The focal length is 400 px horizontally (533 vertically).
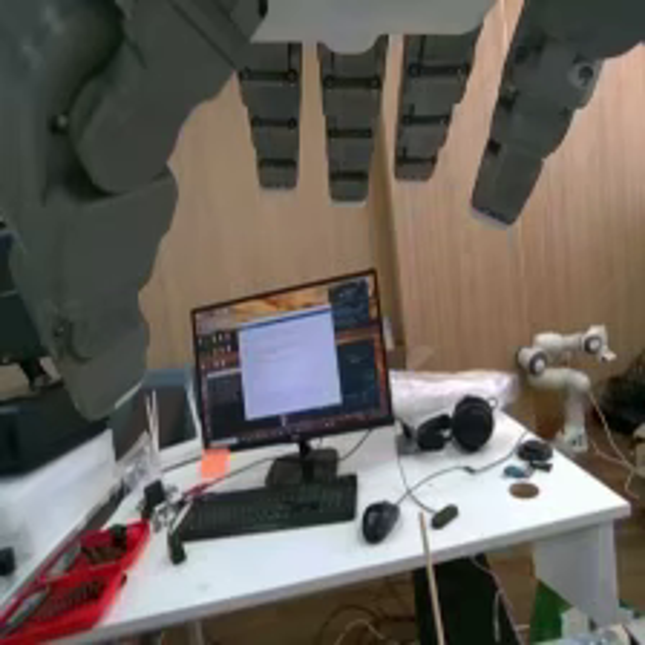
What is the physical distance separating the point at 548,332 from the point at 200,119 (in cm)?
256.9

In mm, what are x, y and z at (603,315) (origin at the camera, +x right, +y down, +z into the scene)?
(1875, -30, 2651)

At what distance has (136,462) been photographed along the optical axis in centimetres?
110.6

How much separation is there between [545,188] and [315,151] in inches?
60.06

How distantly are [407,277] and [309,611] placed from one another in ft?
5.01

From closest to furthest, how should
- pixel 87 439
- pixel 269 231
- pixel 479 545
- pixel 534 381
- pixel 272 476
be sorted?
pixel 479 545
pixel 272 476
pixel 87 439
pixel 534 381
pixel 269 231

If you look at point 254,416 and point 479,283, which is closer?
point 254,416

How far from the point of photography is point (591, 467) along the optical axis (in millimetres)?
2291

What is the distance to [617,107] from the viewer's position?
2.57 metres

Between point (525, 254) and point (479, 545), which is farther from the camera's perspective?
point (525, 254)

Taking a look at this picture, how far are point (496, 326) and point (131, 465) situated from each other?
2.23 metres

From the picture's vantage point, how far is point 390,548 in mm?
753

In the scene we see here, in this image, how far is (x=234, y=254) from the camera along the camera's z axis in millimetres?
2688

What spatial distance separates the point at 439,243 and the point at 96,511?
209.6 cm

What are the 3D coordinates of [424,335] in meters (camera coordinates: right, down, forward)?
(0.626, 0.069, 2.521)

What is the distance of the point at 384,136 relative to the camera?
258.5 cm

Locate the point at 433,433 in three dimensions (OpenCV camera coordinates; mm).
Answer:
(288, 229, 1065)

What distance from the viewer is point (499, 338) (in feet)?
8.41

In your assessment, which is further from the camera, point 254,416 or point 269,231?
point 269,231

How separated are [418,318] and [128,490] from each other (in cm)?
179.8

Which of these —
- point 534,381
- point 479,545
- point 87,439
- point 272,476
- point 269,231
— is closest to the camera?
point 479,545

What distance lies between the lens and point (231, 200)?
2.67 m

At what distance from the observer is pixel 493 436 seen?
1.07 m
